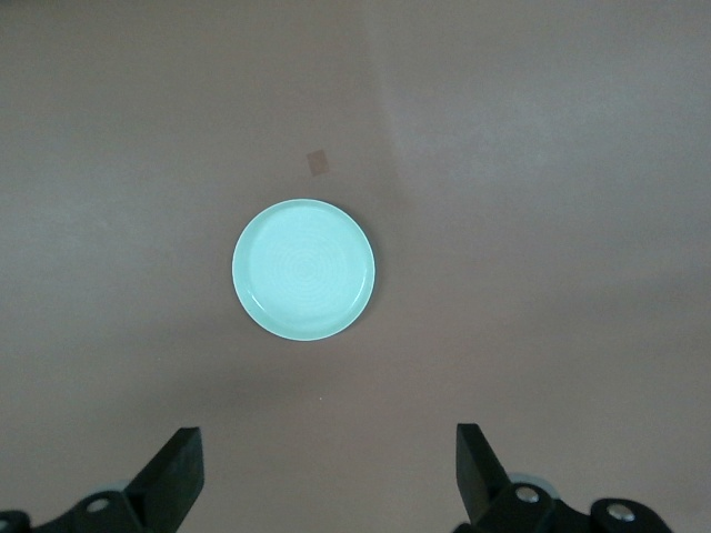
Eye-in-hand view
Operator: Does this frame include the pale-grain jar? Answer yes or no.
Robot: no
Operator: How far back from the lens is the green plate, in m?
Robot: 0.572m
